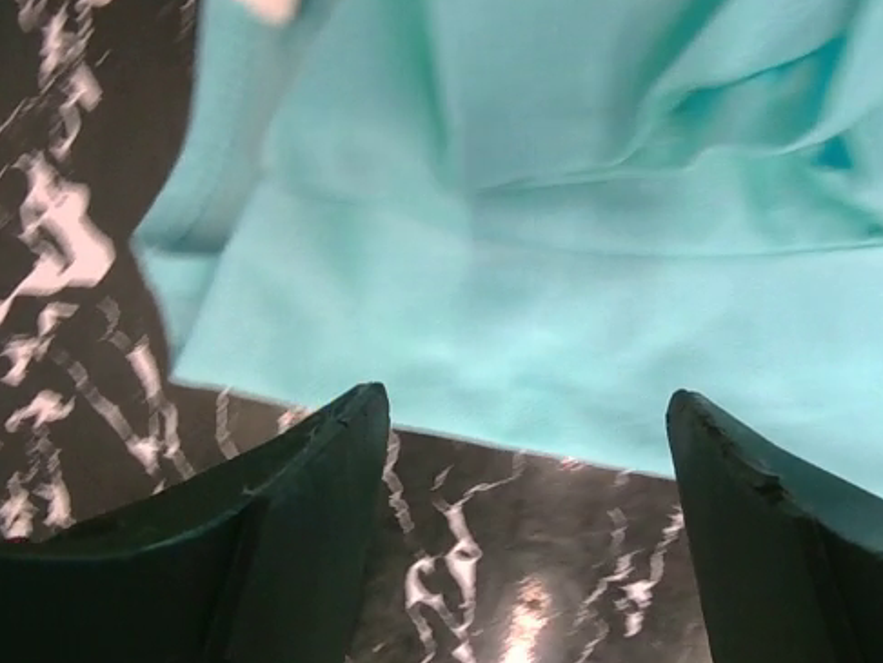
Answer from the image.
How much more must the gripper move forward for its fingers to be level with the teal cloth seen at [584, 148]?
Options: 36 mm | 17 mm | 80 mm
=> 80 mm
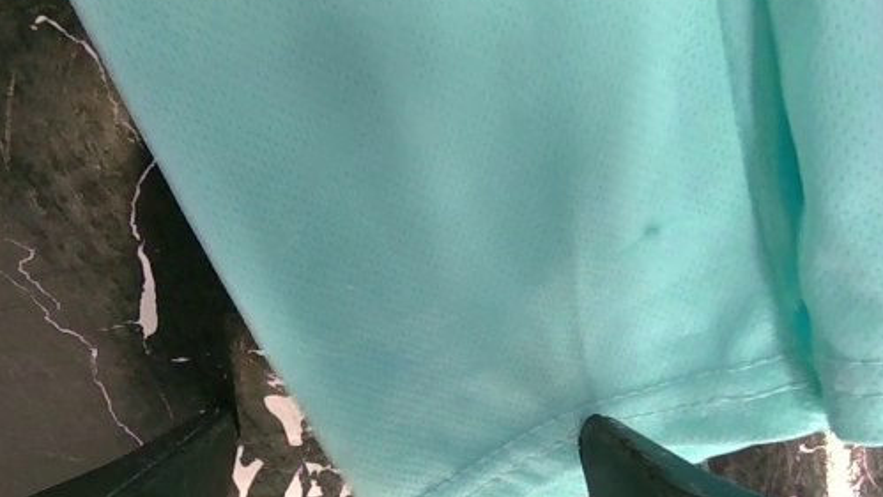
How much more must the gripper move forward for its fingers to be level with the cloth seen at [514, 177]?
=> 23 mm.
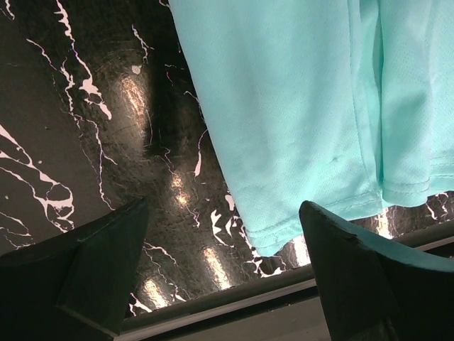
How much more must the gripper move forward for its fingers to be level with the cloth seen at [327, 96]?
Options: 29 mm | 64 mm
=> 64 mm
